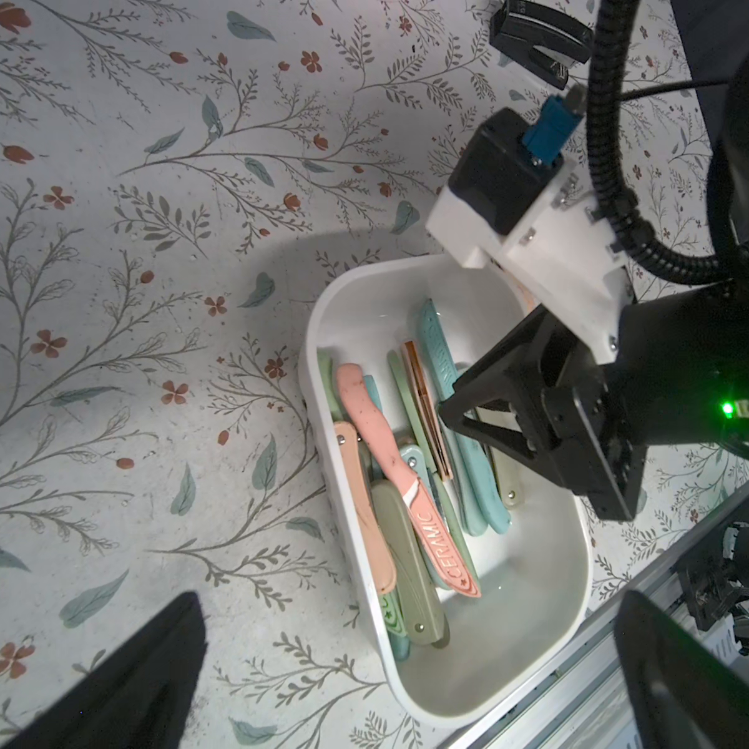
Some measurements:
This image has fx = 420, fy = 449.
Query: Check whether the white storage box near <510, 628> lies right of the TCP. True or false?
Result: true
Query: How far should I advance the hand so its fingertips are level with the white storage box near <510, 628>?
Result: 4.9 inches
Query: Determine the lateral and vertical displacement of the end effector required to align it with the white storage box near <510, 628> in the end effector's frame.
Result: 2.8 inches right / 7.6 inches down
